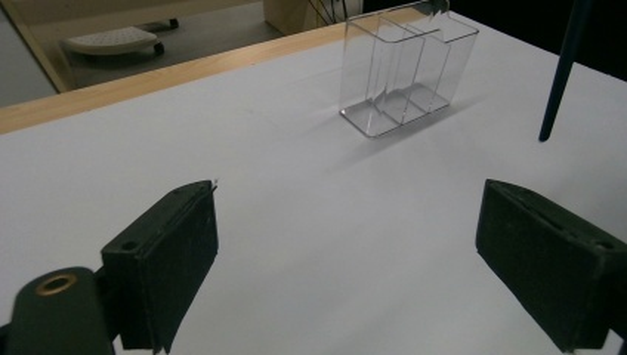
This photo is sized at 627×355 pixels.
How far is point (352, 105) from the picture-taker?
13.10 inches

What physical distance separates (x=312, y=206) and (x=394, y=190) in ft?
0.242

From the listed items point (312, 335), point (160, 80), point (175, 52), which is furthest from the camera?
point (175, 52)

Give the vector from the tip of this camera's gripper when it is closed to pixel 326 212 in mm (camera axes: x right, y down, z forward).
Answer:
(1, 21, 151)

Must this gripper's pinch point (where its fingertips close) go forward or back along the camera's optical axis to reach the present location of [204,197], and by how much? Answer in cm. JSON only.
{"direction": "back", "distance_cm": 2.7}

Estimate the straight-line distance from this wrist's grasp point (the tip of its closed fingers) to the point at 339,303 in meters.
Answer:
0.125

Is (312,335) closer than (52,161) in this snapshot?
Yes

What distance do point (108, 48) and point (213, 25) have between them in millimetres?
638

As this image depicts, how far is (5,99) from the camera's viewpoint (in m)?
1.103

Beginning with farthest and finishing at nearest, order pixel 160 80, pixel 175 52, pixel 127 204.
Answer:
pixel 175 52
pixel 160 80
pixel 127 204

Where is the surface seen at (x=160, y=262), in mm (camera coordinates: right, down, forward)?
(-32, 18, 66)

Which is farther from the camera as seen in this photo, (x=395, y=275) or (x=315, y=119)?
(x=315, y=119)

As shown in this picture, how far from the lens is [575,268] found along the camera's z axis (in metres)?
0.065

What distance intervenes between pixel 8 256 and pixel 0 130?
0.209 metres

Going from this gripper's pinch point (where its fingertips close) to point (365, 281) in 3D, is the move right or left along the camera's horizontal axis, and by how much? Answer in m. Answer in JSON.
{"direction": "right", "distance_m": 0.027}

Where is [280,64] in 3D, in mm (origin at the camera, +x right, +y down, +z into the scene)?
(-45, -153, 433)

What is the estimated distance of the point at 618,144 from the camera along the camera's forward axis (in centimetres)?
33.1

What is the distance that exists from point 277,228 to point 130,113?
0.228 metres

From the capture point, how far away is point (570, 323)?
0.219 ft

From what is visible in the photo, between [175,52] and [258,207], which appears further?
[175,52]

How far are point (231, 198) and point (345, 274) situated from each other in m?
0.115

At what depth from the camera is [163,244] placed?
67 mm

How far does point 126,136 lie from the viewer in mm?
325

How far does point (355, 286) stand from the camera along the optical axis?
221 mm

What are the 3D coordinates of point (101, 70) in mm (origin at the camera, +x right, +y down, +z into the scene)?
(-1050, -531, 1573)

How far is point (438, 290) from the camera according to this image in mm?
220
